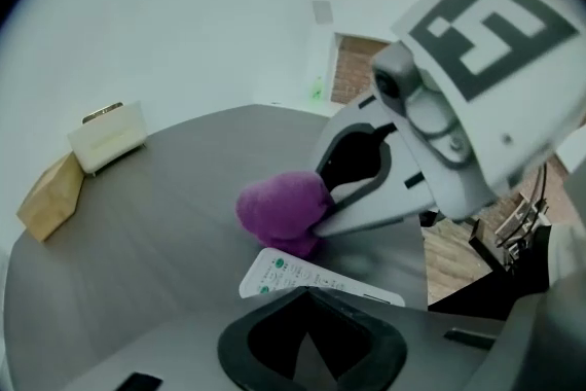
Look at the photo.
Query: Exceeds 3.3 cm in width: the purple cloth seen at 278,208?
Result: yes
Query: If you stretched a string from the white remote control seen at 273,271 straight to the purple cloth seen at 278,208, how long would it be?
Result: 4.8 cm
